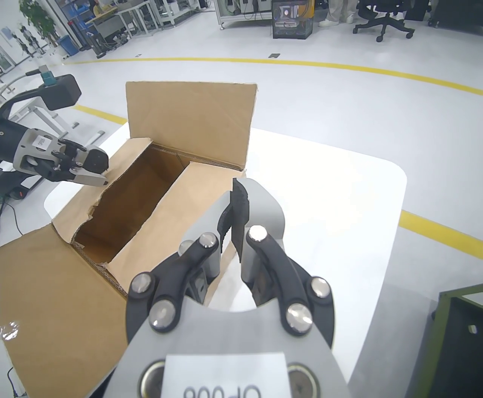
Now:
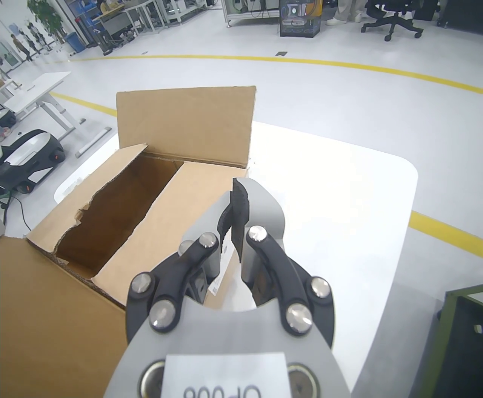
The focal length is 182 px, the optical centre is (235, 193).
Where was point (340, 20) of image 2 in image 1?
[332, 22]
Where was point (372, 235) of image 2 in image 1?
[358, 239]
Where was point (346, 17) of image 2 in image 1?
[338, 18]
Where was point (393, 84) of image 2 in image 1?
[384, 84]
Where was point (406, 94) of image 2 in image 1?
[398, 94]
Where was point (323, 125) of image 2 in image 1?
[316, 127]
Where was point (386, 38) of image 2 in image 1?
[378, 39]
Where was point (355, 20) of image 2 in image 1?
[347, 21]
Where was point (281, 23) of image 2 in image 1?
[274, 25]
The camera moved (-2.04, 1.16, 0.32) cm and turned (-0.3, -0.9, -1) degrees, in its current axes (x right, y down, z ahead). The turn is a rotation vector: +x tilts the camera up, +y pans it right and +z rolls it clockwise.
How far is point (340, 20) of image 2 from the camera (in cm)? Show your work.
In image 1: (332, 22)
Lens distortion: too large to triangulate
Estimated depth ~ 224.0 cm
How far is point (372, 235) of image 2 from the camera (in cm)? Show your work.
In image 1: (358, 239)
Lens distortion: too large to triangulate
Estimated depth ~ 33.6 cm
